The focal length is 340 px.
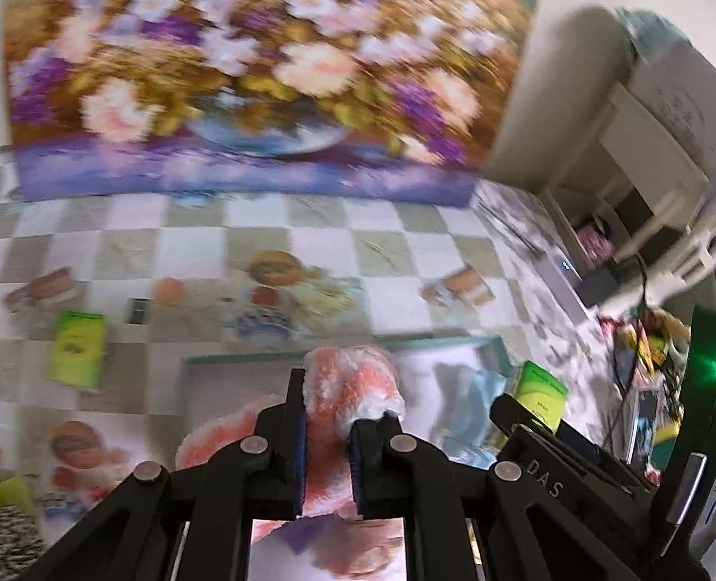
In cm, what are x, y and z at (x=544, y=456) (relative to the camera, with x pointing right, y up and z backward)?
(7.9, -6.8, -11.5)

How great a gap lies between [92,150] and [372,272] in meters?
0.338

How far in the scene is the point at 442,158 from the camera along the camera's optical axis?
402 mm

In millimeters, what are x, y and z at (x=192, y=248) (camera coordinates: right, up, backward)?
(-162, 42, -308)

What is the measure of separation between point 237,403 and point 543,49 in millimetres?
592

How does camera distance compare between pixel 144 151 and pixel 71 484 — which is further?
pixel 144 151

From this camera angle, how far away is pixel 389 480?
0.230 feet

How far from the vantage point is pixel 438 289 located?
375 mm

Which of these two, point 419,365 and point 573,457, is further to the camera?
point 419,365

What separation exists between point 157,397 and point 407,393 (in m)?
0.217

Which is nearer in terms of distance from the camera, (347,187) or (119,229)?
(119,229)

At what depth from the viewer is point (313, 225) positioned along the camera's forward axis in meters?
0.368

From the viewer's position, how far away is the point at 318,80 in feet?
0.979

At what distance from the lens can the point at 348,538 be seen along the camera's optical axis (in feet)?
0.653

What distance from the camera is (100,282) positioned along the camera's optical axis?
25.9 centimetres

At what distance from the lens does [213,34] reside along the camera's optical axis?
0.234 metres

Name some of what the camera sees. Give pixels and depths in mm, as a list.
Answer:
- tray [234,363]: 248 mm
- checked tablecloth [190,220]: 323 mm
- fluffy pink-and-white striped cloth [352,388]: 96 mm
- flower painting [268,47]: 260 mm

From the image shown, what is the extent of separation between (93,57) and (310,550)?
484mm
